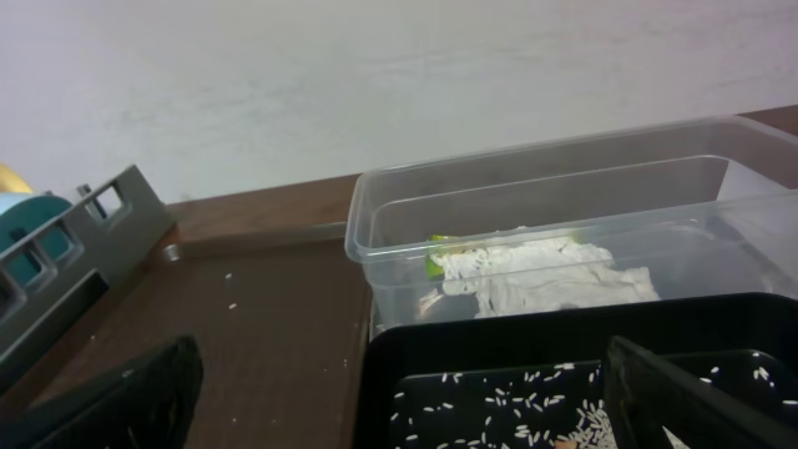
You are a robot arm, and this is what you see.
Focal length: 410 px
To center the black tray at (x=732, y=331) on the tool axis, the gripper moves 9 inches to the right and 4 inches down.
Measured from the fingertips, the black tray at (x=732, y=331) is 11 inches away.
